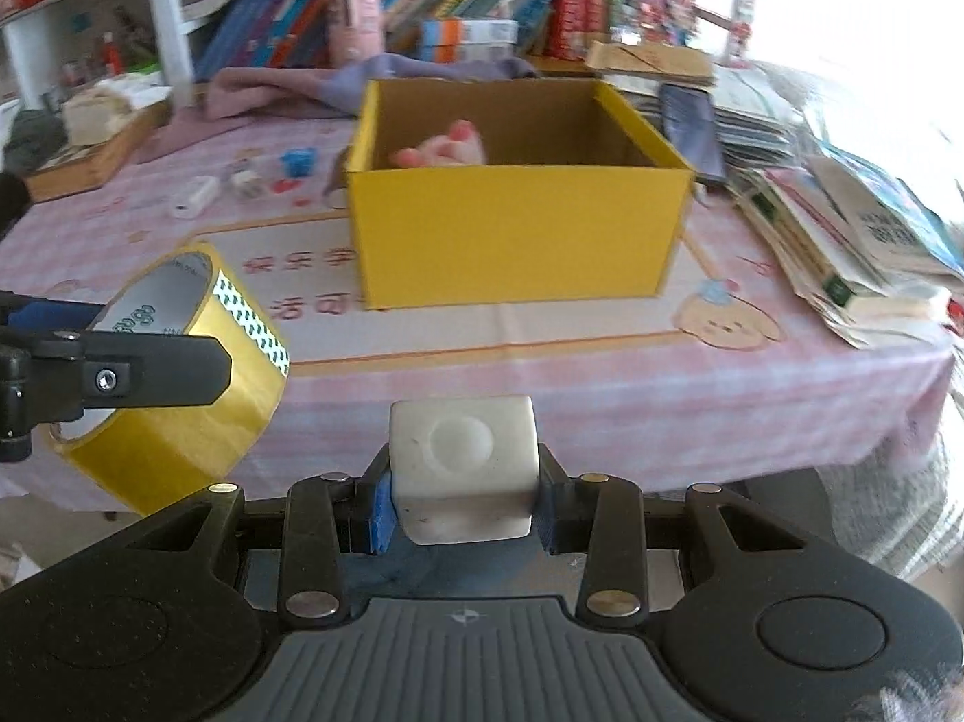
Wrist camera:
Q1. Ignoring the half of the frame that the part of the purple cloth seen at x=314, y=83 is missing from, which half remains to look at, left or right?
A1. Left

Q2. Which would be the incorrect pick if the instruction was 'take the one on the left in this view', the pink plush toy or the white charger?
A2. The pink plush toy

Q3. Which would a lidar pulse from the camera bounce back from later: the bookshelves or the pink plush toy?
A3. The bookshelves

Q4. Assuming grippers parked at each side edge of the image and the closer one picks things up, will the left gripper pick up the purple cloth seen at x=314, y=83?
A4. Yes

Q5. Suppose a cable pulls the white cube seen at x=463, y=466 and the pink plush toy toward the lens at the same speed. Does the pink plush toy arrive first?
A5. No

